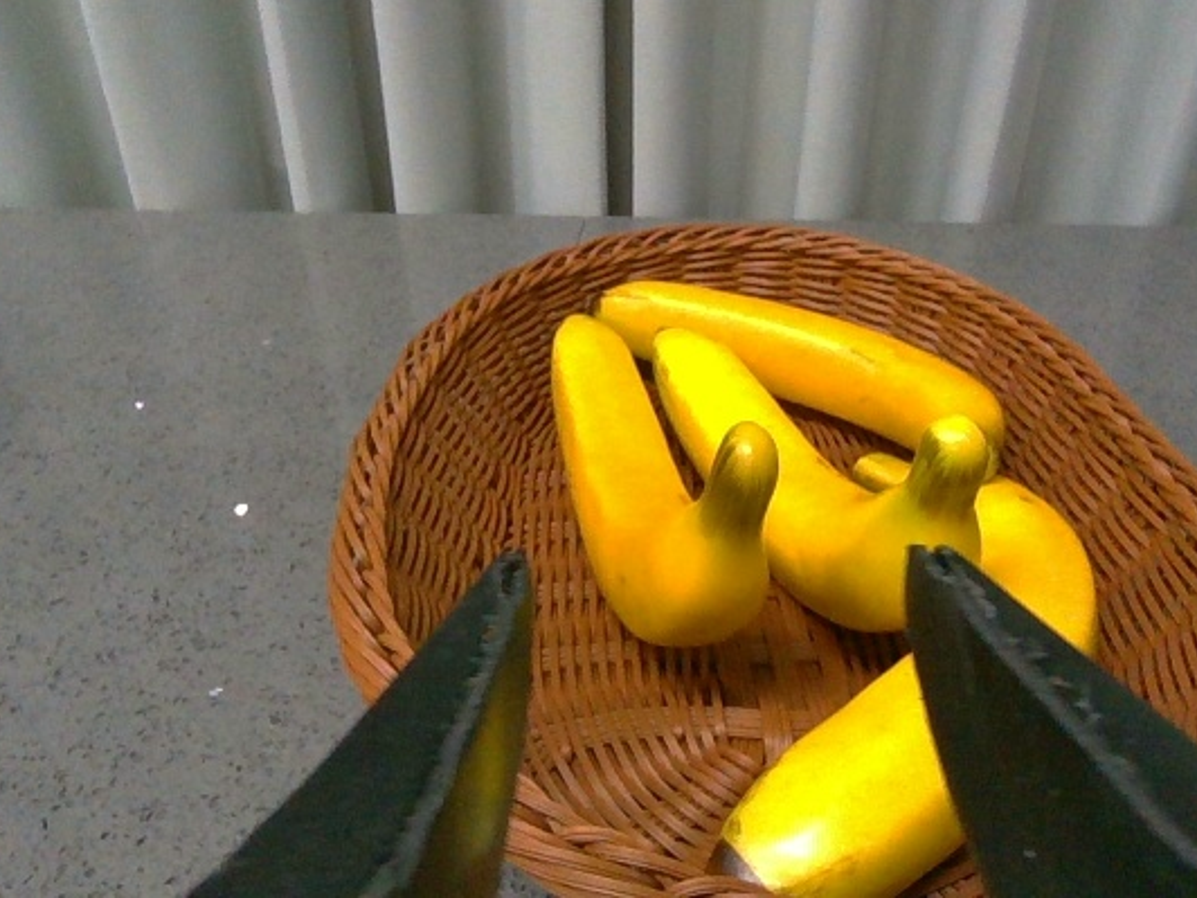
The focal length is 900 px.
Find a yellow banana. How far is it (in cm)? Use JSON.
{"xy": [826, 363], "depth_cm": 37.0}
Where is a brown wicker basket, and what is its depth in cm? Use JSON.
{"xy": [651, 739], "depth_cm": 25.3}
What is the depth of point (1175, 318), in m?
0.496
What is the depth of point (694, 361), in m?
0.365
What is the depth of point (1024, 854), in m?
0.074
